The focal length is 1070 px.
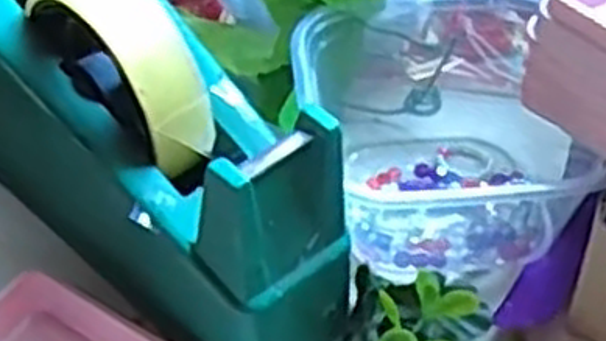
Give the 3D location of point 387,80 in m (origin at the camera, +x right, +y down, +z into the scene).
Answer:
(0.040, -0.043, 0.506)

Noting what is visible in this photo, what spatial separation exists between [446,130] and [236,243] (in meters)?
0.173

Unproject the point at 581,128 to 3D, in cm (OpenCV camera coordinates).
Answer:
(9.8, -1.5, 38.1)

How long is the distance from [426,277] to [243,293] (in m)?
0.079

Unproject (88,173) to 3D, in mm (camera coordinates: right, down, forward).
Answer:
(-77, 1, 381)

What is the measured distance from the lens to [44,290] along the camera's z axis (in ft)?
1.338

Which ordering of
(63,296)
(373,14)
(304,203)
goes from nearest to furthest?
(304,203) < (63,296) < (373,14)

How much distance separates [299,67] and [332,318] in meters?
0.099

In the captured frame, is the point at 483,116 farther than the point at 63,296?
Yes

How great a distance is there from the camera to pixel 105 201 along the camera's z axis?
0.377 meters

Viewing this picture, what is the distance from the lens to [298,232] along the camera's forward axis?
0.359 m

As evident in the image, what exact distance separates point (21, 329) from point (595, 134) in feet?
0.729

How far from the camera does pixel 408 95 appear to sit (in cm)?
49.9

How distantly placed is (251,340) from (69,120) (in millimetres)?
102

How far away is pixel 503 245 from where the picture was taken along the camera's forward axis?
1.423 feet

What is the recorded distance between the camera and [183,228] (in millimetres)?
367

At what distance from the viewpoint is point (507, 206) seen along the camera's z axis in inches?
17.38

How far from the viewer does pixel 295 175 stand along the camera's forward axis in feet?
1.127

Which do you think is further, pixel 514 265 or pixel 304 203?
pixel 514 265

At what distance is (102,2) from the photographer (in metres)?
0.374

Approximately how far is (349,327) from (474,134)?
0.422 ft

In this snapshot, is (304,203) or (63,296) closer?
(304,203)

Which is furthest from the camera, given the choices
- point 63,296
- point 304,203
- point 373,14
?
point 373,14
